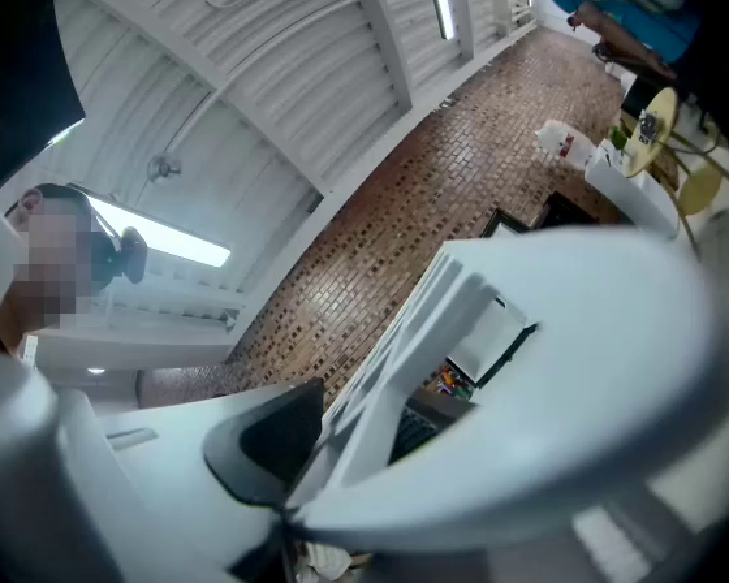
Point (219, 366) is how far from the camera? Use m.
Approx. 1.98 m
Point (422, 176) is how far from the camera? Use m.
Approx. 1.52 m
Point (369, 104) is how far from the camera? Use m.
Approx. 1.57 m
